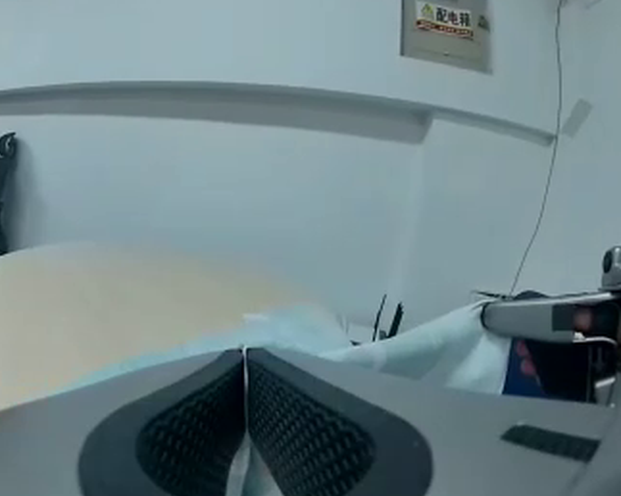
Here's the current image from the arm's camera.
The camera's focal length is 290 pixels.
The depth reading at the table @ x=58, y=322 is 41 centimeters.
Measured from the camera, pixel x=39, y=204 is 132 centimeters away.
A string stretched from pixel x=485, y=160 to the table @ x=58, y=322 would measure 164 centimeters.
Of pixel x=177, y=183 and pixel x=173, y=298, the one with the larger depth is pixel x=177, y=183.
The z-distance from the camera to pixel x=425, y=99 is 117 centimeters.
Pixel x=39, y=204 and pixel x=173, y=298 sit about 159 centimeters from each other.
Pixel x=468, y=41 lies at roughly 114 centimeters from the camera.
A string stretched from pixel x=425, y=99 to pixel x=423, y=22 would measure 39 centimeters.
